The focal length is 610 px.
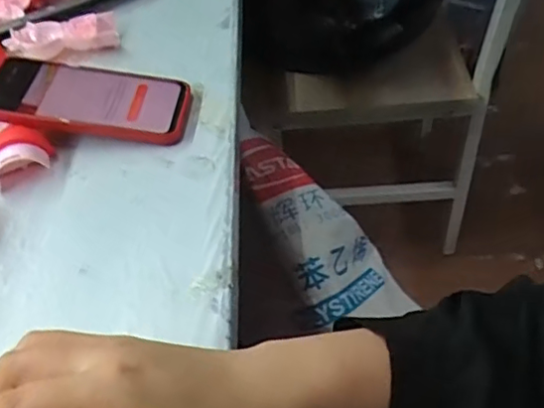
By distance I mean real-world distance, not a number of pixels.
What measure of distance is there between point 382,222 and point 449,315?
82.9 centimetres

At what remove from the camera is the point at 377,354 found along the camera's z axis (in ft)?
1.064

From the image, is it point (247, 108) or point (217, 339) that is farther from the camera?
point (247, 108)

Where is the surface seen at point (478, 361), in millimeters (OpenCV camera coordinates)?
(114, 87, 334)

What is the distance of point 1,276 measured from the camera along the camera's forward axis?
0.412 m

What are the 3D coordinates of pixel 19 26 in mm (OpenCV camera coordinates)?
(-254, -179, 610)

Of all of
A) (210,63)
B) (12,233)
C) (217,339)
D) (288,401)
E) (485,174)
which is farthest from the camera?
(485,174)

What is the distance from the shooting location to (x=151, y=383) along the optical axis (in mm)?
260

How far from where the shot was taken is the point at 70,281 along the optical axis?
40.6cm

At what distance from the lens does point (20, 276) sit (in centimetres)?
41.1

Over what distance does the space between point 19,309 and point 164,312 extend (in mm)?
95

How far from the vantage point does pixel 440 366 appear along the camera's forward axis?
33.7cm

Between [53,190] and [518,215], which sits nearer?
[53,190]

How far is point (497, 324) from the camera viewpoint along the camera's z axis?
0.348m

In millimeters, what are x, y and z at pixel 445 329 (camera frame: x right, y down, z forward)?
(100, 72, 351)

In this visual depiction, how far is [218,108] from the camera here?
51.5cm

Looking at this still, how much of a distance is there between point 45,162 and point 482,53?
0.649 meters

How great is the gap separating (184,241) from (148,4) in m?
0.360

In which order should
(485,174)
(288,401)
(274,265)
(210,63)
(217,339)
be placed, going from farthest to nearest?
(485,174), (274,265), (210,63), (217,339), (288,401)

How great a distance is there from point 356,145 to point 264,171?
1.119 feet

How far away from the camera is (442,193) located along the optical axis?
1132 mm

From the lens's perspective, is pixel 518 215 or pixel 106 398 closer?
pixel 106 398

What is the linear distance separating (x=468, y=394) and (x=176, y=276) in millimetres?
193
